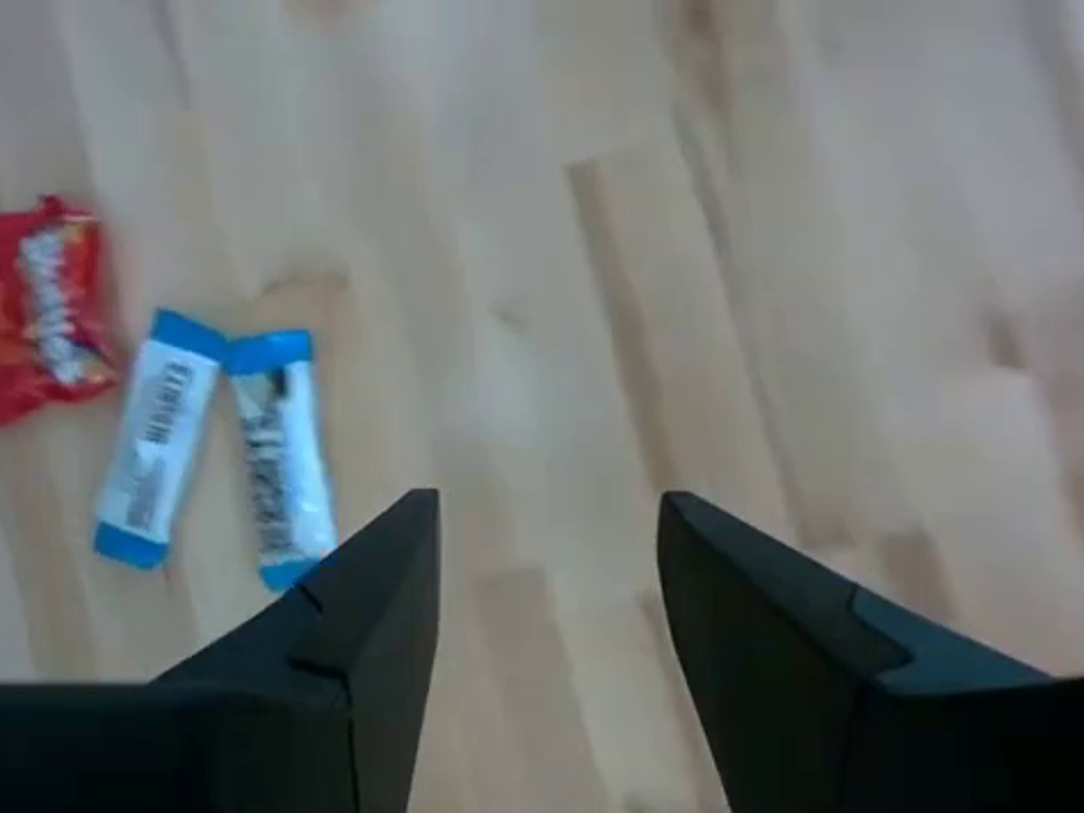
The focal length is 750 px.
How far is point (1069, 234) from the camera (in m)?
0.247
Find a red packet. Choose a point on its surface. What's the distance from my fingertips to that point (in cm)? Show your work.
Where the fingertips would meet: at (571, 533), depth ≈ 10.9 cm
Red packet: at (23, 252), depth ≈ 27.9 cm
Ahead = object depth - fingertip depth = 27.9 - 10.9 = 17.0 cm
Right of the fingertips ≈ -19.0 cm
Down from the fingertips ≈ -7.7 cm
Straight-line distance = √(ahead² + right² + down²) = √(17.0² + (-19.0)² + (-7.7)²) = 26.6 cm
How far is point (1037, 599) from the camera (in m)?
0.245
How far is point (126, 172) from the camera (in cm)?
28.8
